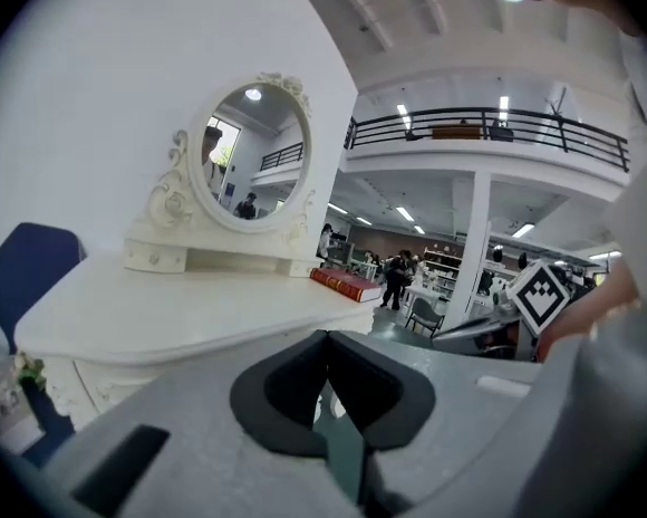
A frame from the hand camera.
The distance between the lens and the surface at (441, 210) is 398.1 cm.
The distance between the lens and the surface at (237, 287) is 45.0 cm.
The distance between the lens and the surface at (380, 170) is 273.9 cm.
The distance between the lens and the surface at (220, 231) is 54.2 cm.
